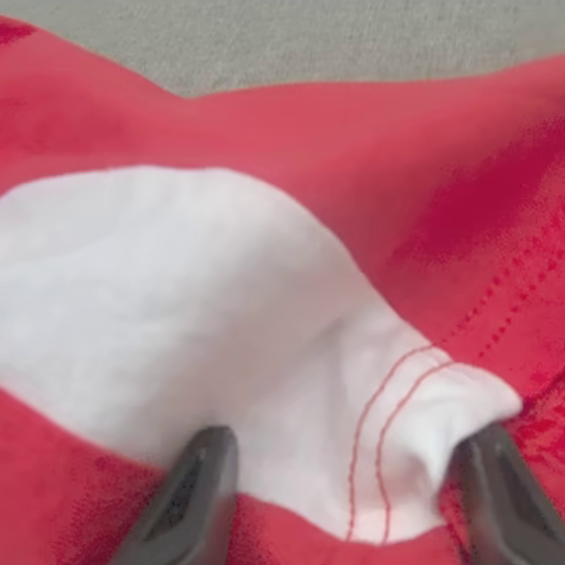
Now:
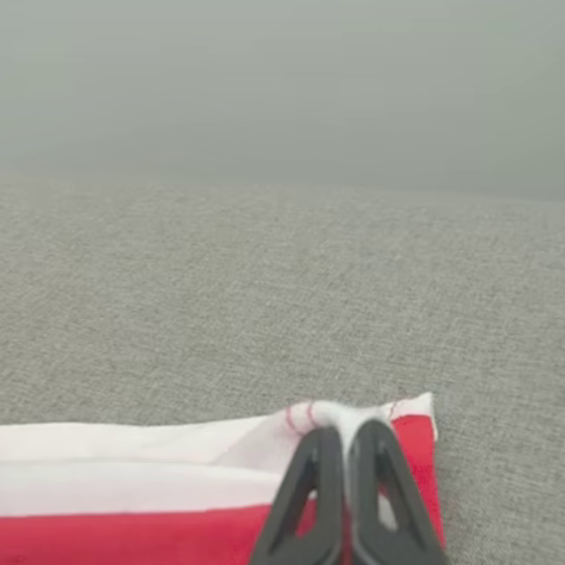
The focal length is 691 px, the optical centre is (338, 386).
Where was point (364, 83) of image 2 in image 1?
out of view
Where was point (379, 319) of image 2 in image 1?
out of view
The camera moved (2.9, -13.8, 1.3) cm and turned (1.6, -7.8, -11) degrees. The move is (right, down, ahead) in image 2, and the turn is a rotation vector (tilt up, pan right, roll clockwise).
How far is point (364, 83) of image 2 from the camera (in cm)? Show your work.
In image 1: out of view, so can't triangulate
Depth by eye: about 57.0 cm
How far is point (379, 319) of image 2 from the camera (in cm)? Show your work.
In image 1: out of view, so can't triangulate
Depth by eye: about 24.8 cm
